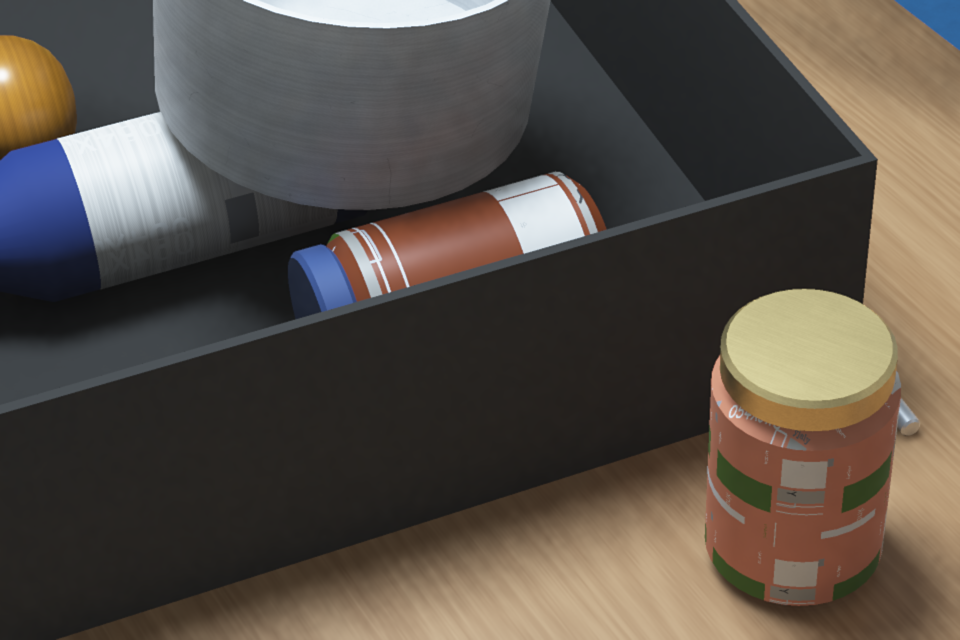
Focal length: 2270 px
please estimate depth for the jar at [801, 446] 32in
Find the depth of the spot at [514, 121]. 38in
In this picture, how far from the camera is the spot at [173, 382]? 32in
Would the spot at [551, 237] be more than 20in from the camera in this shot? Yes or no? yes
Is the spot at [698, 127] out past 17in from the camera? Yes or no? yes
